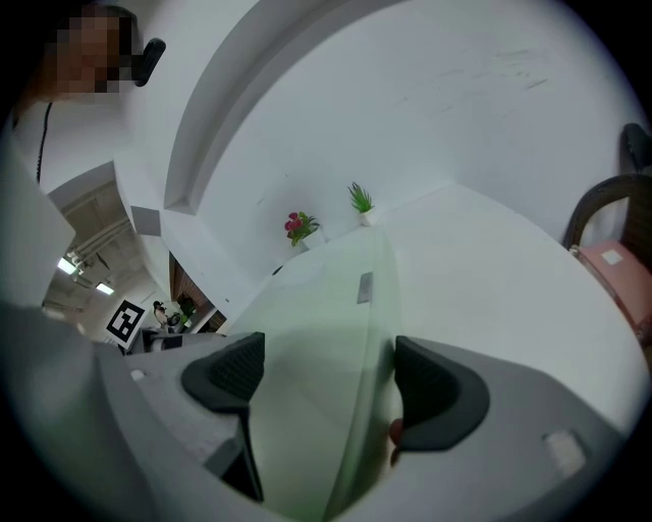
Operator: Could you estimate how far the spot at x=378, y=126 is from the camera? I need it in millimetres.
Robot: 333 millimetres.
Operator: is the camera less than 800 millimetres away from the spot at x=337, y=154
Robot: Yes.
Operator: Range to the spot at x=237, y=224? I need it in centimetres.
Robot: 73.6 centimetres.
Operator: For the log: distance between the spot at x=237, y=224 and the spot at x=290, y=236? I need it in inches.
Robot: 16.4 inches.
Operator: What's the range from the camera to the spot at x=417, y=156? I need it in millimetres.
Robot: 340 millimetres.
